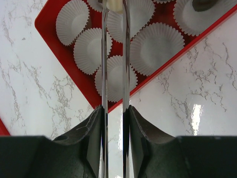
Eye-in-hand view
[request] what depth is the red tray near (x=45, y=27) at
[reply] 25.4 cm.
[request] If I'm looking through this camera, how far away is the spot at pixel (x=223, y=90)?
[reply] 21.1 cm.
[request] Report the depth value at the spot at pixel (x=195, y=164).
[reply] 3.1 cm.
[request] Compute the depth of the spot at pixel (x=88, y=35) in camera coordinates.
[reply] 24.9 cm.
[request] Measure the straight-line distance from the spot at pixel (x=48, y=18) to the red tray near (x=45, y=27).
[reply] 1.6 cm.
